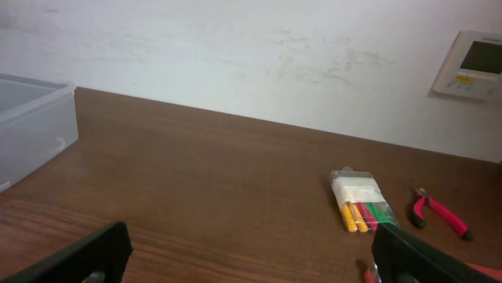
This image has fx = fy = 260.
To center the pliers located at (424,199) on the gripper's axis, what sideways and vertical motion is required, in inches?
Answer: It's 11.4 inches right and 7.5 inches down in the gripper's frame.
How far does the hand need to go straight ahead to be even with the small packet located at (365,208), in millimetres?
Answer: Close to 208 millimetres.
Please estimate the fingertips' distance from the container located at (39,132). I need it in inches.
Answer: The container located at (39,132) is 15.0 inches away.
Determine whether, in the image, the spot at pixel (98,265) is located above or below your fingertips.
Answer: In the image, the spot at pixel (98,265) is below the fingertips.
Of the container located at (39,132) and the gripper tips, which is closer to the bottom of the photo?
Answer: The gripper tips are nearer the bottom of the photo than the container located at (39,132).
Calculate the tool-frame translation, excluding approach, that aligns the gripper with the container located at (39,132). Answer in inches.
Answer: Move 11.3 inches left and 2.4 inches down.
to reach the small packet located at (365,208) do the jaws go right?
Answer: yes
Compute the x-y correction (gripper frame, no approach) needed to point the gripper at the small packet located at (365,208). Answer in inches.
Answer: It's 6.2 inches right and 6.2 inches down.
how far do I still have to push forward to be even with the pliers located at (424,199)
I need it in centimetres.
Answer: 27.0 centimetres in the pointing direction.
